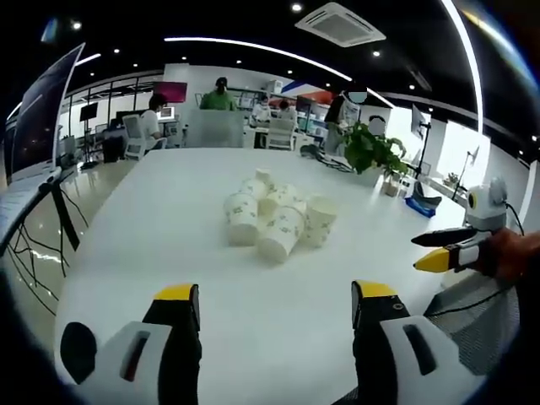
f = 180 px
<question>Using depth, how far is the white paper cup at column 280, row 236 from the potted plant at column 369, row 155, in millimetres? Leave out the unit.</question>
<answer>670</answer>
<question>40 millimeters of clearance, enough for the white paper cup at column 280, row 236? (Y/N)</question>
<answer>N</answer>
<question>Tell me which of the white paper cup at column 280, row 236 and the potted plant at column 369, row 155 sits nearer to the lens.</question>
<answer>white paper cup</answer>
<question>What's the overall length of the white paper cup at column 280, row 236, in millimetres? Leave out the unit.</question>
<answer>101</answer>
